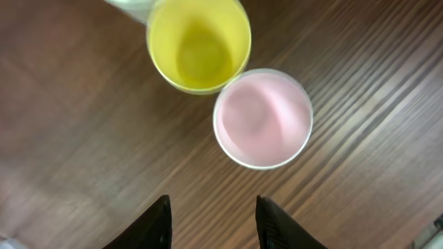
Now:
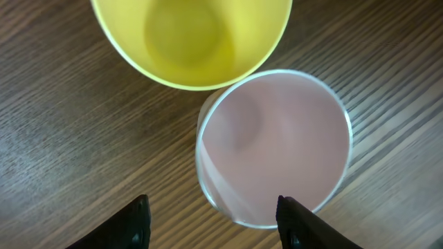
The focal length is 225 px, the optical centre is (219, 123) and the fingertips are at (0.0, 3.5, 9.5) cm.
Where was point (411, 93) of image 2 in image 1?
[391, 67]
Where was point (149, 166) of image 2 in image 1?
[193, 153]
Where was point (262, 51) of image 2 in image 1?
[244, 54]
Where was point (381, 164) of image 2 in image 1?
[379, 130]
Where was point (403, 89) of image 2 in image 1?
[382, 65]
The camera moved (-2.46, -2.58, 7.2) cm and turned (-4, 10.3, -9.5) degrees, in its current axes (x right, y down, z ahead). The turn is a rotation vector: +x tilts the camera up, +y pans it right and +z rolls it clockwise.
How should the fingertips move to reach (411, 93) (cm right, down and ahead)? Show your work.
In image 1: (391, 67)
Lens distortion: small
Without the rotation = (391, 67) rotated by (4, -10.3, 9.5) degrees = (343, 81)
Parallax in x = 343 − 411 = -68 px
Pixels from centre = 343 − 219 = 124 px
Depth = (focal length × move right − pixels from centre × move ahead) ÷ parallax = (225 × (-2.46) − 124 × 7.2) ÷ (-68) = (-553.5 − 892.8) ÷ (-68) = -1446.3 ÷ (-68) = 21.3 cm
Right of the camera ≈ 18.4 cm
Down from the camera ≈ -2.9 cm
From the fingertips = (right, down, depth) − fingertips = (18.4, -2.9, 21.3) − (0.0, 3.5, 9.5) = (18.4, -6.4, 11.8) cm
Between the fingers? no
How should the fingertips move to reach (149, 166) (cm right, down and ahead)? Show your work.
In image 1: (193, 153)
Lens distortion: small
Without the rotation = (193, 153) rotated by (4, -10.3, 9.5) degrees = (148, 130)
Parallax in y = 130 − 166 = -36 px
Pixels from centre = 130 − 123 = 7 px
Depth = (focal length × move down − pixels from centre × move ahead) ÷ parallax = (225 × (-2.58) − 7 × 7.2) ÷ (-36) = (-580.5 − 50.4) ÷ (-36) = -630.9 ÷ (-36) = 17.5 cm
Right of the camera = (x − centre x) × depth ÷ focal length = (149 − 219) × 17.5 ÷ 225 = -5.4 cm
Down from the camera = (y − centre y) × depth ÷ focal length = (166 − 123) × 17.5 ÷ 225 = 3.3 cm
From the fingertips = (right, down, depth) − fingertips = (-5.4, 3.3, 17.5) − (0.0, 3.5, 9.5) = (-5.4, -0.2, 8.0) cm
Between the fingers? no
